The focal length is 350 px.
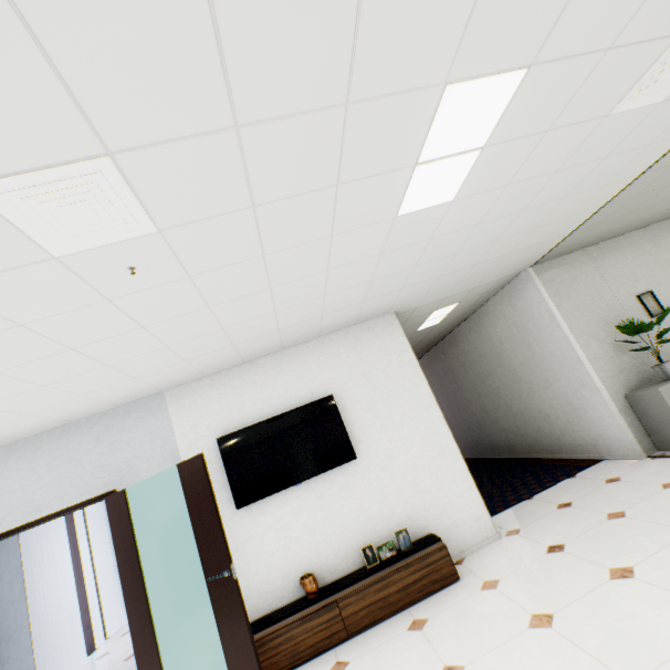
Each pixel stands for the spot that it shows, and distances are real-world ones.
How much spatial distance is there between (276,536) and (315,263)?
3.02m

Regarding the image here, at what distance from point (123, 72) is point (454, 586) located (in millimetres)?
4419

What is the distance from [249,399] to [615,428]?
16.3 feet

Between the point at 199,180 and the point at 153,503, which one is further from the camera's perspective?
the point at 153,503

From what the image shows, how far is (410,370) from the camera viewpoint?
461 cm

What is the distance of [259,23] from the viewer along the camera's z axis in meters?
1.18

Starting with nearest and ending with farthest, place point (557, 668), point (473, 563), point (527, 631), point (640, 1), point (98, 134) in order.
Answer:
point (98, 134), point (640, 1), point (557, 668), point (527, 631), point (473, 563)

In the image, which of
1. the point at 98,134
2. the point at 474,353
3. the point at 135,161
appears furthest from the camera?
the point at 474,353

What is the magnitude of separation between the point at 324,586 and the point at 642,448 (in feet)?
14.7

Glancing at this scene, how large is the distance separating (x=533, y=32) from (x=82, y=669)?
902cm

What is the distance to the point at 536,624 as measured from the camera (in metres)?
2.48

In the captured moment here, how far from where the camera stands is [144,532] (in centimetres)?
380

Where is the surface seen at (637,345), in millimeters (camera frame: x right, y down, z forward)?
(4456, 157, 5139)

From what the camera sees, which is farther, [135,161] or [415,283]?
[415,283]

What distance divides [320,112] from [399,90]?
1.27 ft

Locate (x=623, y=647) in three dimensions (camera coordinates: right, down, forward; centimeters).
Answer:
(168, 182, 202)

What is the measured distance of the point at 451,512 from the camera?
4094 millimetres

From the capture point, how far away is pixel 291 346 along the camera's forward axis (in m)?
4.58

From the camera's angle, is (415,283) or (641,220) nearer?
(415,283)

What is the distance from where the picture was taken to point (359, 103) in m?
1.60

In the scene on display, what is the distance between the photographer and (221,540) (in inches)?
125

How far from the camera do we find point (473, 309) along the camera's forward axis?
6.77 metres

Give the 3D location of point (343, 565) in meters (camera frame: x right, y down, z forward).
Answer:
(0.09, 2.52, 3.84)
